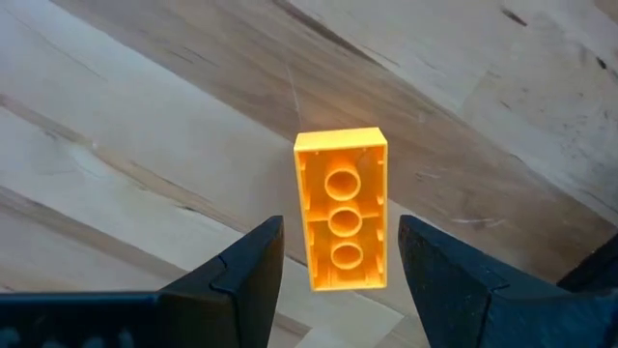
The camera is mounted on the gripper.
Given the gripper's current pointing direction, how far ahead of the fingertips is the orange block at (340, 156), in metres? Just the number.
0.009
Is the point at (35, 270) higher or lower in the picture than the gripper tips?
lower
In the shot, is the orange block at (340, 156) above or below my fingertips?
above
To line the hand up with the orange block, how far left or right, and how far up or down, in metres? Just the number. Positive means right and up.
-0.002, +0.023
